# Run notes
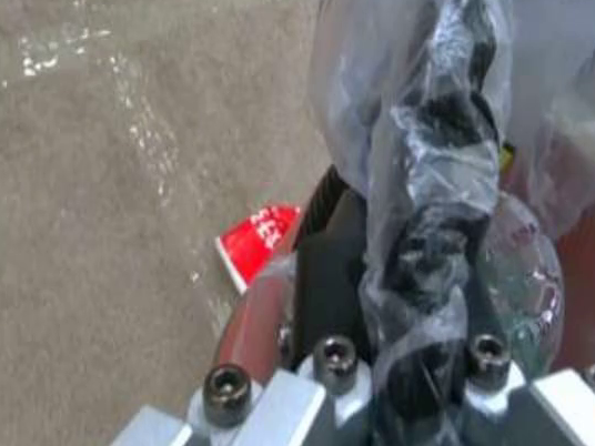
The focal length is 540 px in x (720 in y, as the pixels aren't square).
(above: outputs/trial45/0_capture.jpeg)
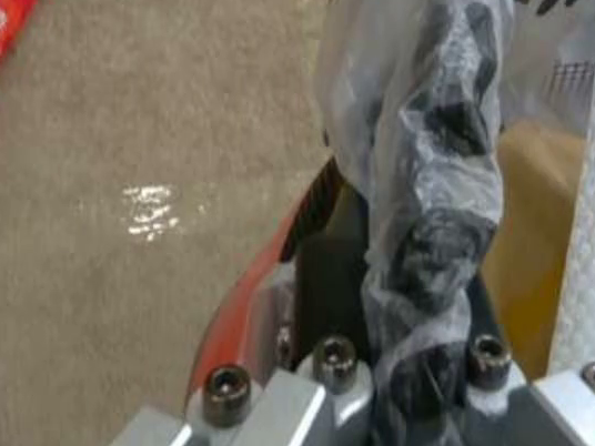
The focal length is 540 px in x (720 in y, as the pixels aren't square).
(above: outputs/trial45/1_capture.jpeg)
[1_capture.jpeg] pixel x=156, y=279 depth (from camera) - 20.2 inches
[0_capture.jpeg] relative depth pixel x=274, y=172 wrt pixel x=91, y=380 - 5.2 inches
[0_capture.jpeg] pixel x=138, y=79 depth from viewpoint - 23.3 inches
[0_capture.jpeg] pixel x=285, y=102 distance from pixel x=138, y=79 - 6.5 inches
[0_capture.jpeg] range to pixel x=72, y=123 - 21.6 inches
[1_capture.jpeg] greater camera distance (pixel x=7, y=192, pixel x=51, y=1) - pixel x=51, y=1
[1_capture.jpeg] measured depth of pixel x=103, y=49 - 22.4 inches
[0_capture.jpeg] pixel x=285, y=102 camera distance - 25.4 inches
